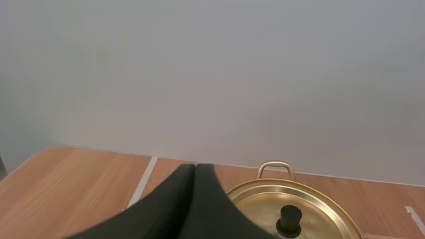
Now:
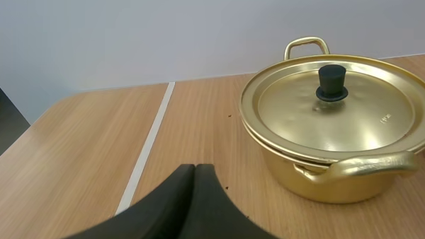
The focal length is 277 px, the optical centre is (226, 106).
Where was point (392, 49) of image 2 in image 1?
[348, 171]
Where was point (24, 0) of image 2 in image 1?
[42, 61]
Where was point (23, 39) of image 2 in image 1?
[28, 90]
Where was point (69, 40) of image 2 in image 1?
[71, 101]
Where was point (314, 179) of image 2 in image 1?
out of view
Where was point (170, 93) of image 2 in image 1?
[151, 169]
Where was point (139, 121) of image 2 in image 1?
[117, 194]
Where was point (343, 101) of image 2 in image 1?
out of view
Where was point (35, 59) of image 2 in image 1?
[33, 108]
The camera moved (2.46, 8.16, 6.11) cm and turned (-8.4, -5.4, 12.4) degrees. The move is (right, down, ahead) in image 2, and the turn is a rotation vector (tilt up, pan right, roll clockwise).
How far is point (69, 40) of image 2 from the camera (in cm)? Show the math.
Match in image 1: (71, 101)
Lens distortion: small
Without the rotation = (71, 101) rotated by (8.4, 5.4, -12.4) degrees = (101, 91)
Disparity in y = 91 - 40 = 51 px
Pixels from centre = 91 - 106 = -15 px
Depth = (focal length * move down - pixels from centre * move ahead) / disparity = (277 * 8.16 - (-15) * 6.11) / 51 = (2260.32 - (-91.65)) / 51 = 2351.97 / 51 = 46.1 cm
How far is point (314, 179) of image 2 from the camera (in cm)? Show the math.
Match in image 1: out of view, so can't triangulate
Depth by eye ≈ 20.6 cm
